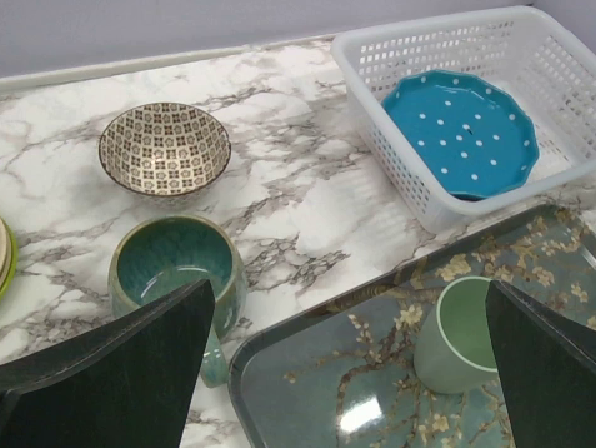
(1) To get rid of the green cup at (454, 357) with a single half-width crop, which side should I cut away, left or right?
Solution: right
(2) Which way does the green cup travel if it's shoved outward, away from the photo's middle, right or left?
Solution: right
